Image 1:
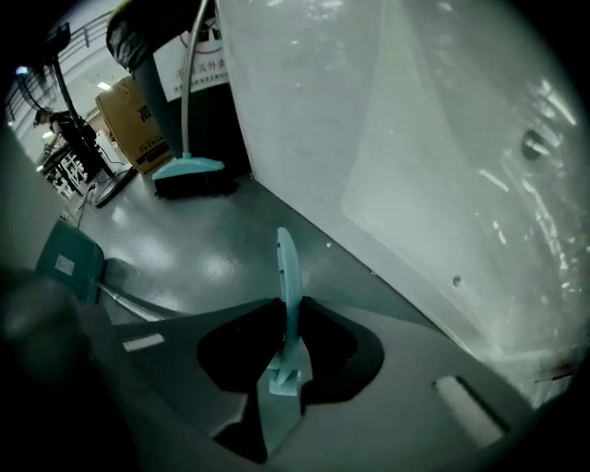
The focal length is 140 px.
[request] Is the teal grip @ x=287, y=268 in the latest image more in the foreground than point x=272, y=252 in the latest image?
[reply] yes
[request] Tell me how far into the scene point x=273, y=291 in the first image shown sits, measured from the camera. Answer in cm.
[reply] around 23.2 centimetres
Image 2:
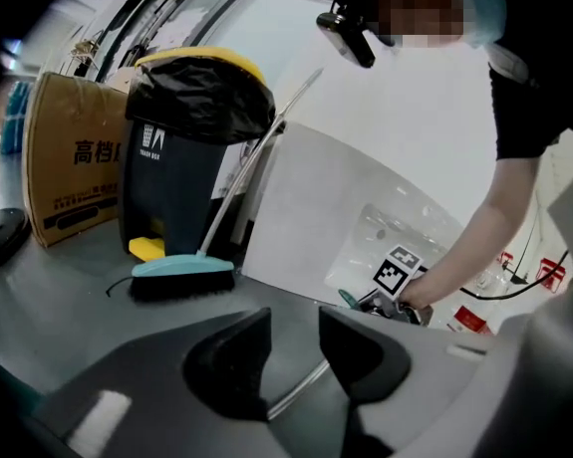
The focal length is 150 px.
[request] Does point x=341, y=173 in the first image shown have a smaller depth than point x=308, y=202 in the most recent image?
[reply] yes
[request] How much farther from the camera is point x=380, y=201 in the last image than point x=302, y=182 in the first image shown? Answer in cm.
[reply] 14.5 centimetres
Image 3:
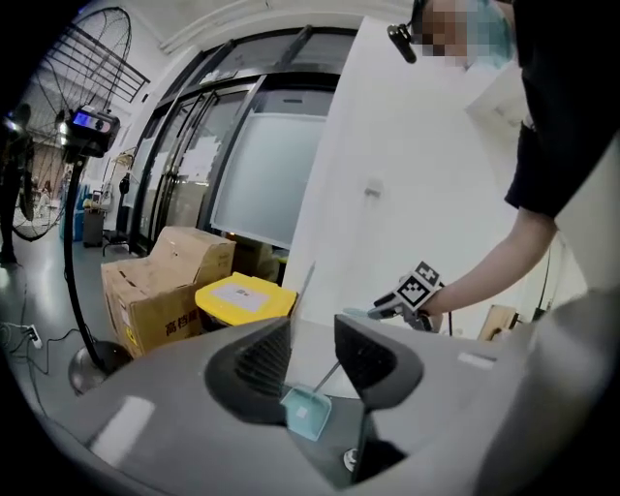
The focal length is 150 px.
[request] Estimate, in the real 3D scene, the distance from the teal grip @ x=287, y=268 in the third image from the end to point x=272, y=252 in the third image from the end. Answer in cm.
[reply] around 17.1 centimetres
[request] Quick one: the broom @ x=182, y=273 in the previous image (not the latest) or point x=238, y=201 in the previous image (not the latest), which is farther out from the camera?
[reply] point x=238, y=201 in the previous image (not the latest)
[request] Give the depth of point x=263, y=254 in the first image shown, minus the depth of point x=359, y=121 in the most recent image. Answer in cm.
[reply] -47.7 centimetres
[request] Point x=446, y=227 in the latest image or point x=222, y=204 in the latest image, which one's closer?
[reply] point x=446, y=227 in the latest image
